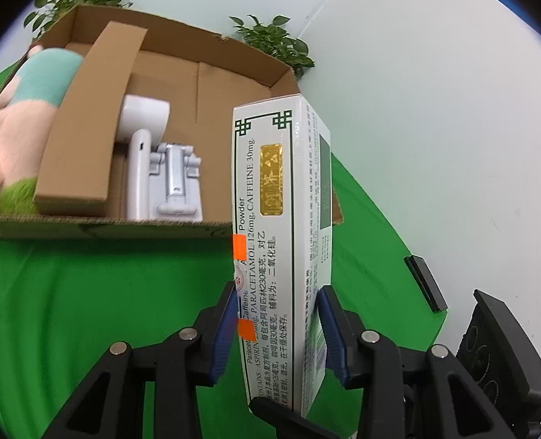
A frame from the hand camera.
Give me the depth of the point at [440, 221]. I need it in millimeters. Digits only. 579
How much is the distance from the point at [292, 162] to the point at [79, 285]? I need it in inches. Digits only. 8.1
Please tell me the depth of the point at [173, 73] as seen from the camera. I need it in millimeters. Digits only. 325
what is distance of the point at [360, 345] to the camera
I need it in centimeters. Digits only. 7.0
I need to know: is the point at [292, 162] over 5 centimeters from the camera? yep
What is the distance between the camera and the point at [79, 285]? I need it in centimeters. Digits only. 15.6
